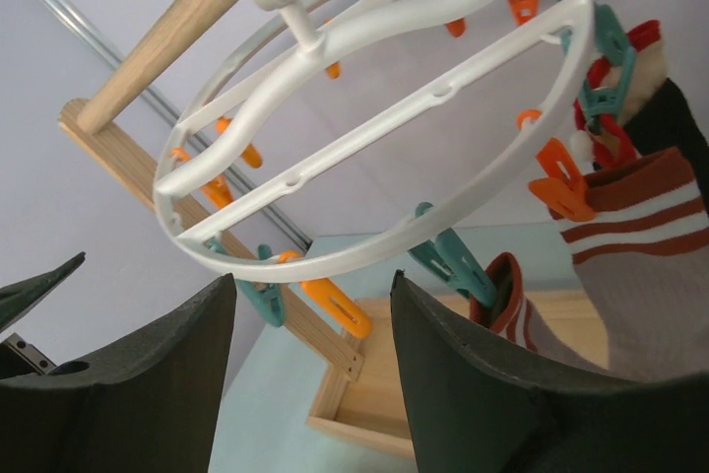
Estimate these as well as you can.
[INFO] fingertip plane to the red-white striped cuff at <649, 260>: 5.8 cm
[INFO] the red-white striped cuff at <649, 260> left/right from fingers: 19.1 cm right
